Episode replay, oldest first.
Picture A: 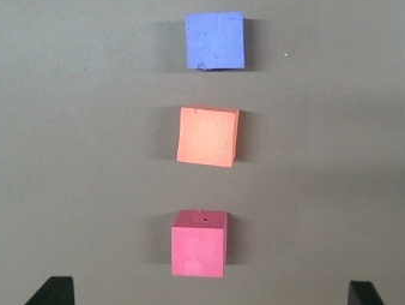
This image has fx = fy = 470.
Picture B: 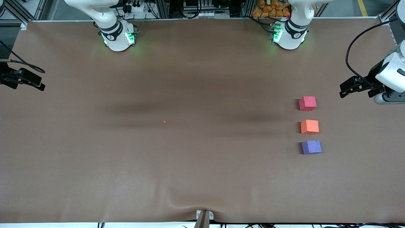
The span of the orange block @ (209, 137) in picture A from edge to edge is 0.06 meters.
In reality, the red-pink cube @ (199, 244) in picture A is 0.06 meters wide.
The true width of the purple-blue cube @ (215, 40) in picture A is 0.06 meters.
